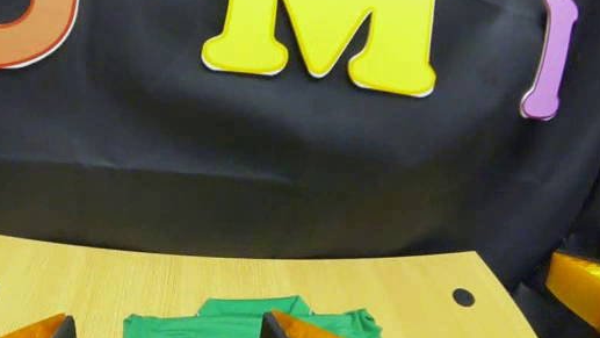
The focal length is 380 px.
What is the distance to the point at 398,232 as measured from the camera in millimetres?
660

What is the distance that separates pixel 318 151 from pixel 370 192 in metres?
0.128

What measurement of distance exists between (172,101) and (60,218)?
28.1 centimetres

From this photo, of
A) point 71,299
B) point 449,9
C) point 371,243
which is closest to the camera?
point 71,299

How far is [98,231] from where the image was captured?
1.669 ft

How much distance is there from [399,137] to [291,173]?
0.589ft

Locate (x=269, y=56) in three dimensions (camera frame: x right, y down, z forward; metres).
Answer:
(-0.032, -0.163, 0.458)

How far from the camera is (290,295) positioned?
53.8 cm

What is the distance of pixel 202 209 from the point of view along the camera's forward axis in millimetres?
533

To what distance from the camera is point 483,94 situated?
0.573 m

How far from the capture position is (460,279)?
658 millimetres

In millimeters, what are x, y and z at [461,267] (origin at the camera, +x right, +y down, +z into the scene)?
(349, 218, 696)

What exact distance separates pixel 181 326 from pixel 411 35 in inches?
21.55

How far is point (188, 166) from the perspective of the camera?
49.5cm

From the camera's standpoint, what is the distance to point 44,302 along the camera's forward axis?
0.386 m

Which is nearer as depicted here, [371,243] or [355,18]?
[355,18]

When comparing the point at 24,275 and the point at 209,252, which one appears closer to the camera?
the point at 24,275

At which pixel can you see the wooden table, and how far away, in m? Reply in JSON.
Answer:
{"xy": [40, 292], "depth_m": 0.399}
